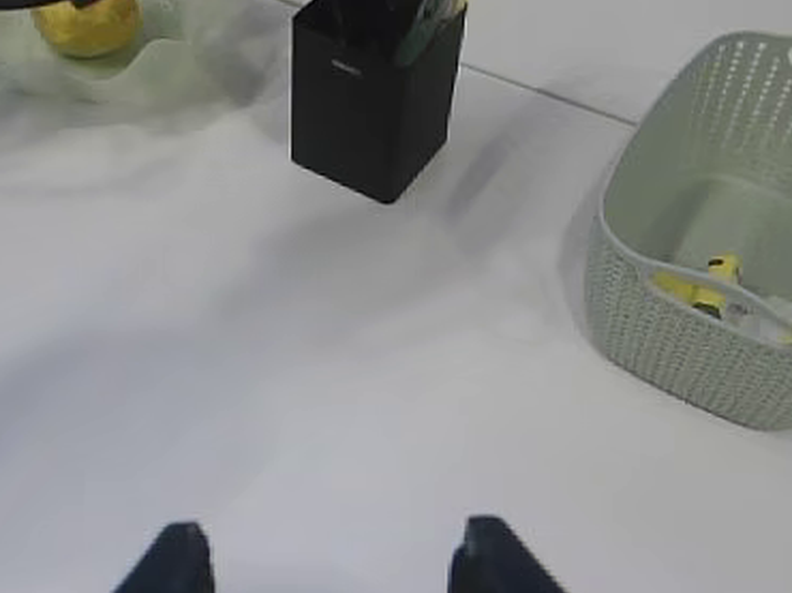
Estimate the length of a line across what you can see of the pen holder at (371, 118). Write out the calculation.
Physical size ≈ 9.6 cm
Edge pixels: (294, 70), (453, 96)
Size in the image = √((453 - 294)² + (96 - 70)²) = 161 px
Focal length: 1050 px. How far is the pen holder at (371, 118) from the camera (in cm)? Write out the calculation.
Distance from the camera = focal length · physical size / size in the image = 1050 · 9.6 / 161 = 62.6 cm
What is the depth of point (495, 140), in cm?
67.1
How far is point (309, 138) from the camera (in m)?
0.628
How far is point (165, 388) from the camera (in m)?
0.540
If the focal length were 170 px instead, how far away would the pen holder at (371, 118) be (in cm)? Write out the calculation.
Distance from the camera = focal length · physical size / size in the image = 170 · 9.6 / 161 = 10.1 cm
